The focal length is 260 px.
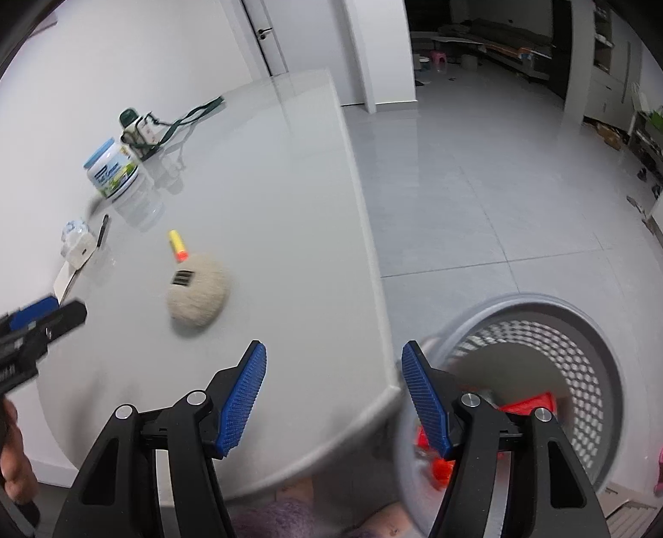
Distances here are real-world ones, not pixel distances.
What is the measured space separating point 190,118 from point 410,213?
1072 millimetres

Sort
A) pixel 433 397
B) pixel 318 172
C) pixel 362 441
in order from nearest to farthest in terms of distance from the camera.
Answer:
pixel 433 397 < pixel 362 441 < pixel 318 172

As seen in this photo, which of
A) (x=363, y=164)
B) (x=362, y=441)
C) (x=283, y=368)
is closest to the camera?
(x=362, y=441)

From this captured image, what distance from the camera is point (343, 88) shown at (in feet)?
6.785

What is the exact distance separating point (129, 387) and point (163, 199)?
1.185 ft

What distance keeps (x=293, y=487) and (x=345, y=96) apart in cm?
271.2

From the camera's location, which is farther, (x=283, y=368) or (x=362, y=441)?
(x=283, y=368)

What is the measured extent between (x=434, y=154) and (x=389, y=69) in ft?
3.126

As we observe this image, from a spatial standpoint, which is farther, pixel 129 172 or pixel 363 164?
pixel 363 164

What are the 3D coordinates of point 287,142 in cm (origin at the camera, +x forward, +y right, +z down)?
(41.7, -7.6, -22.1)

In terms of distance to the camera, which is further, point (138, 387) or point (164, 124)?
point (164, 124)

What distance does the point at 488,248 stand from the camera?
105.4 centimetres

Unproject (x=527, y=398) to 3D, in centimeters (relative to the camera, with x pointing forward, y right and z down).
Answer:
(26.7, 28.5, 18.2)

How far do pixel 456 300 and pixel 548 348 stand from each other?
76.8 centimetres

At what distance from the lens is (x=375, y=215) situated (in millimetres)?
1295

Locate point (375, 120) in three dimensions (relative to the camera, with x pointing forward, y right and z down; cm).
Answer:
(192.1, 36.2, -124.2)

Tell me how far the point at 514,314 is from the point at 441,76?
365.9 cm

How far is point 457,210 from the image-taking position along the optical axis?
1.214m

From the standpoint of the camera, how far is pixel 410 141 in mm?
1639

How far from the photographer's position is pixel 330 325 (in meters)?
0.216

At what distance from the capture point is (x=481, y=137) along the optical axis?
1.558 m

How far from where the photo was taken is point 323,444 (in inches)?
6.41

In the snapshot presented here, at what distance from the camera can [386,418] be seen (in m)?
0.174
